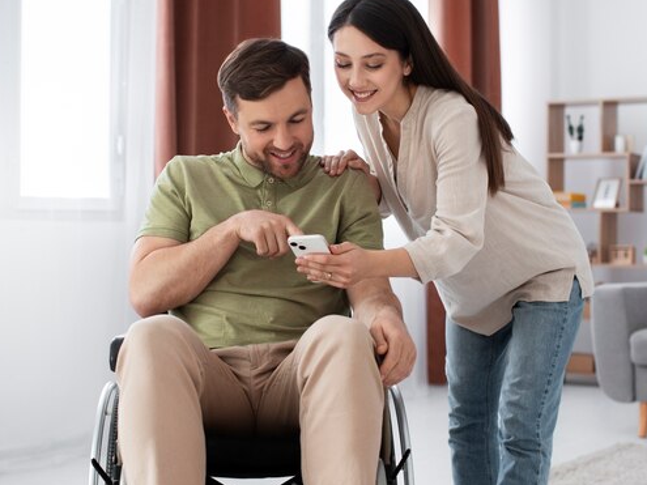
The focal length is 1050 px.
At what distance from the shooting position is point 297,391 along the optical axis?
64.4 inches

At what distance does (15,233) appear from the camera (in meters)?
3.27

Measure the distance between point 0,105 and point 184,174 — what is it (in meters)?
1.56

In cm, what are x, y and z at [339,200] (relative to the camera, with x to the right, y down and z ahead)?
(3, -8, 190)

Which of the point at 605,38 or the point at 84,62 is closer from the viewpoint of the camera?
the point at 84,62

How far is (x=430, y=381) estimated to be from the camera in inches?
201

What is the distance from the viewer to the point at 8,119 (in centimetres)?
325

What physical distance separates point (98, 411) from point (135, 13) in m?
2.20

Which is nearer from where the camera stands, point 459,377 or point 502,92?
point 459,377

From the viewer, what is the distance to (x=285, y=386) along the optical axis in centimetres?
166

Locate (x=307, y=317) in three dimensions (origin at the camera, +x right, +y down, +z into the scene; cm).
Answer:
(-3, 13, 184)

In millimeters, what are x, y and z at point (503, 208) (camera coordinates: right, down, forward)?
(327, -62, 1894)

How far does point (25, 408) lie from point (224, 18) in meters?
1.49

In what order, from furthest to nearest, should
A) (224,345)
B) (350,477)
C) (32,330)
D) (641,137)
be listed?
1. (641,137)
2. (32,330)
3. (224,345)
4. (350,477)

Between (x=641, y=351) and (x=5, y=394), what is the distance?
7.24 ft

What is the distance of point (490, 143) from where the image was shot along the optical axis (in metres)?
1.81

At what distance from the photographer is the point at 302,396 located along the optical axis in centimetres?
155

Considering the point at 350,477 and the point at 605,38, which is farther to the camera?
the point at 605,38

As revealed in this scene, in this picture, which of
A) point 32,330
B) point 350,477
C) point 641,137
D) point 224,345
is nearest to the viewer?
point 350,477

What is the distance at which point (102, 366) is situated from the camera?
3.54 metres

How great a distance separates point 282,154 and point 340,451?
617 mm

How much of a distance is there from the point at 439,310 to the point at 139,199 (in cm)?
196

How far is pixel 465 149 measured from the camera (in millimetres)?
1769
